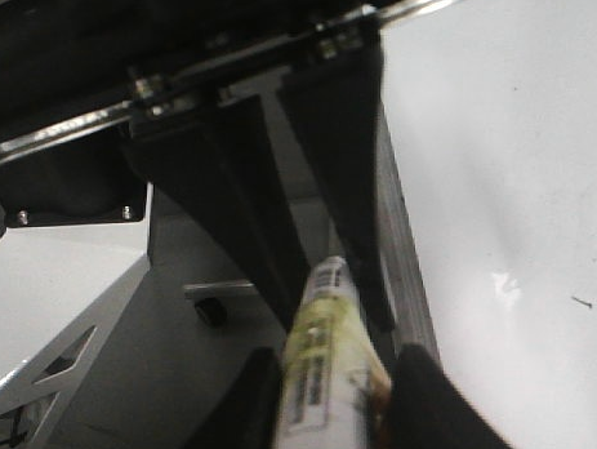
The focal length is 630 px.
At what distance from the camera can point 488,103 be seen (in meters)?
0.313

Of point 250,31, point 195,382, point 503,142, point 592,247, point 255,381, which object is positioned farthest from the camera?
point 195,382

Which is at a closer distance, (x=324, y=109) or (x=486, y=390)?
(x=324, y=109)

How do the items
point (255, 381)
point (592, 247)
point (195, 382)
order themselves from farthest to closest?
point (195, 382) → point (592, 247) → point (255, 381)

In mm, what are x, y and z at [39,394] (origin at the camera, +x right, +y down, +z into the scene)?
(-193, 127, 492)

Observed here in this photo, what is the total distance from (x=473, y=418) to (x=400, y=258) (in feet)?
0.728

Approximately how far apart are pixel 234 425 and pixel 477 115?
26.1 cm

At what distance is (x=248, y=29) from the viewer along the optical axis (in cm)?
13.6

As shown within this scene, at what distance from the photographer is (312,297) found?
0.133 meters

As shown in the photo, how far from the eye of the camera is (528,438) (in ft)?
0.773

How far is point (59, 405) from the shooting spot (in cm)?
52.0

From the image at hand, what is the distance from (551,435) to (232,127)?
174mm

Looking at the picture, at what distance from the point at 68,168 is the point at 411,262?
0.236 meters

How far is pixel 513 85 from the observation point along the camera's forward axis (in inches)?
12.09

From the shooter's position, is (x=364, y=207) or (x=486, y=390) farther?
(x=486, y=390)

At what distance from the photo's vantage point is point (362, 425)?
0.094 m

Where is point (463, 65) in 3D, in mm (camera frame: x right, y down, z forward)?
(89, -86, 334)

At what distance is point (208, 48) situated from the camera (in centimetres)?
13.8

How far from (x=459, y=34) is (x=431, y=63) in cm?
2.2

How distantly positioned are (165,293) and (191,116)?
3.839ft

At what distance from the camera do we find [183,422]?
1.139 metres

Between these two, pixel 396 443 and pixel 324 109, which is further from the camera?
pixel 324 109

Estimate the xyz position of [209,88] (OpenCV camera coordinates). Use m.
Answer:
(-0.019, -0.030, 0.140)
